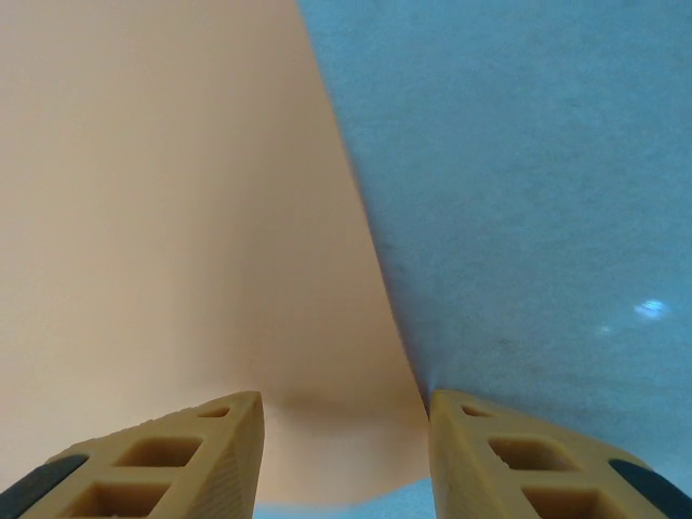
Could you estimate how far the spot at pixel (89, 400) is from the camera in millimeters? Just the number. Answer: 115
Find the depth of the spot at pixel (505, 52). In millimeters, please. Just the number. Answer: 71
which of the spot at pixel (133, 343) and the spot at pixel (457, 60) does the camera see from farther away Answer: spot at pixel (133, 343)
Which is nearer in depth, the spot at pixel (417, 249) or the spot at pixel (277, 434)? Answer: spot at pixel (417, 249)
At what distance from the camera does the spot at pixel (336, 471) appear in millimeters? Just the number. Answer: 103
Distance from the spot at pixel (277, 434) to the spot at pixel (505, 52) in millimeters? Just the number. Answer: 95
